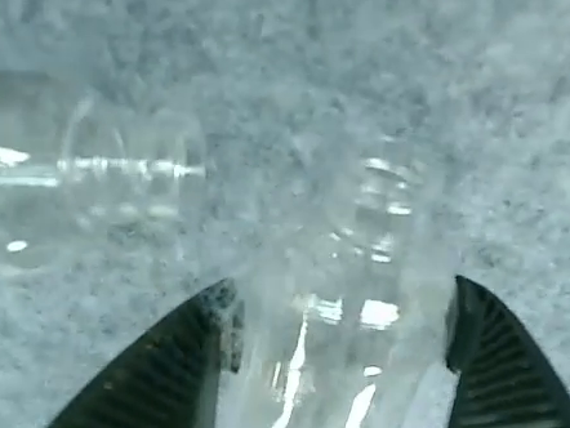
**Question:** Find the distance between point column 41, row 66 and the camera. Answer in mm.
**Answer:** ~116 mm.

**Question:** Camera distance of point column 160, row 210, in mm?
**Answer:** ~133 mm.

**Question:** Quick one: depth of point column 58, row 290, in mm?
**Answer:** ~156 mm.

